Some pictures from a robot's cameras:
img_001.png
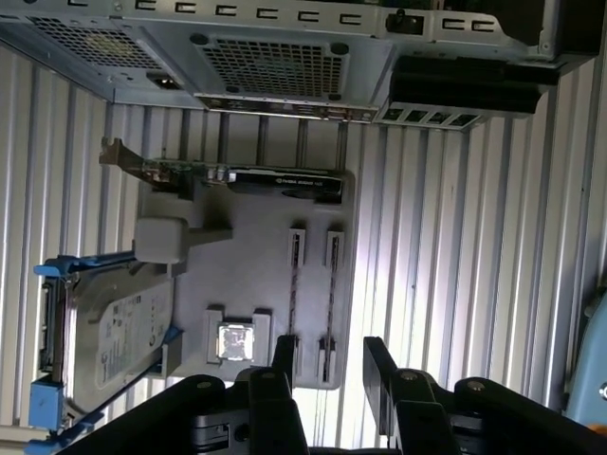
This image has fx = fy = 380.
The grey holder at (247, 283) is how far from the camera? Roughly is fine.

I'd estimate 0.37 m.

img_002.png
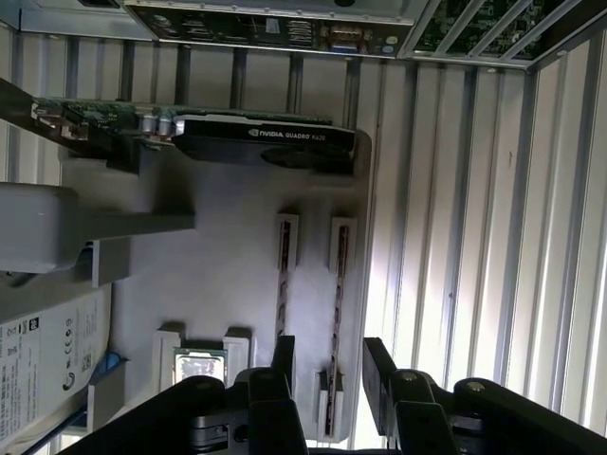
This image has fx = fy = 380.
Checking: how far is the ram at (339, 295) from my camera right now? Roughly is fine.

I'd say 0.25 m.

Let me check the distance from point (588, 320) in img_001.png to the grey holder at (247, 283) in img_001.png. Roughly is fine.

About 0.32 m apart.

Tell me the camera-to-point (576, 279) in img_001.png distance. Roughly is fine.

Around 0.36 m.

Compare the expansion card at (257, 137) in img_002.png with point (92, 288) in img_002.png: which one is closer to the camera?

Closer: the expansion card at (257, 137) in img_002.png

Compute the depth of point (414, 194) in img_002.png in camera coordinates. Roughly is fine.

It's roughly 0.25 m from the lens.

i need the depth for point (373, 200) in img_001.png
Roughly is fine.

It's roughly 0.37 m from the lens.

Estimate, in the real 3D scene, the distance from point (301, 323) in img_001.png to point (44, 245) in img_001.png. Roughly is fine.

0.28 m

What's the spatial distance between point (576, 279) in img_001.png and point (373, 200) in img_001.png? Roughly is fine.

~0.21 m

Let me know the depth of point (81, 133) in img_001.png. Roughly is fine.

Looks like 0.38 m.

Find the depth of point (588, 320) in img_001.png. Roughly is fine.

0.34 m.

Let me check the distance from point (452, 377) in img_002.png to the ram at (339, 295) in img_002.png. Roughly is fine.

About 0.10 m apart.

